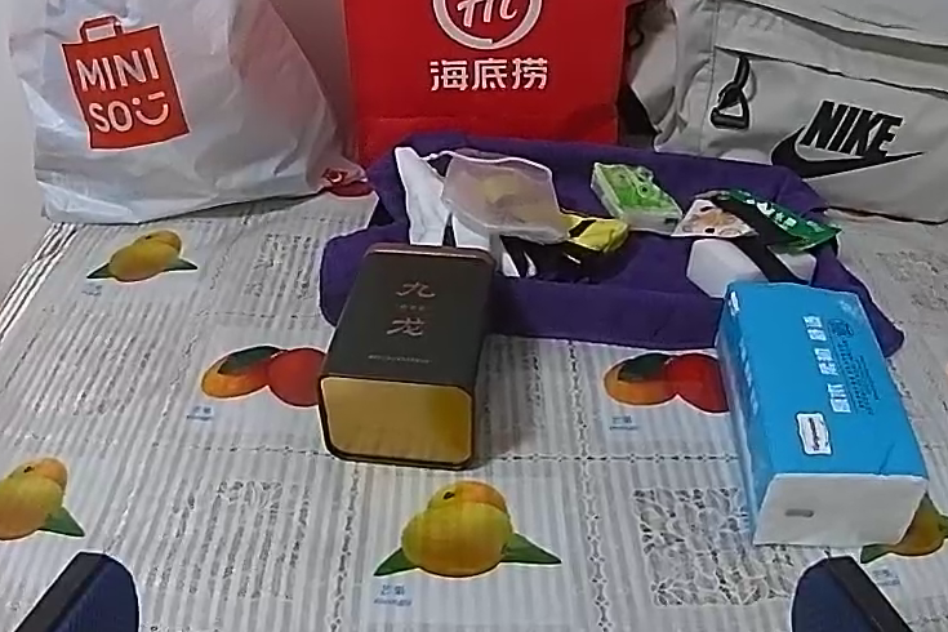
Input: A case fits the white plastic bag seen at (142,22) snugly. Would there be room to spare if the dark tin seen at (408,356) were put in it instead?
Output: yes
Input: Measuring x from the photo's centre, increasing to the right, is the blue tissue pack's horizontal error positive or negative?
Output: positive
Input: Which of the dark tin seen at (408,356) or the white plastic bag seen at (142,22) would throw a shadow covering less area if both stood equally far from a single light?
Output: the dark tin
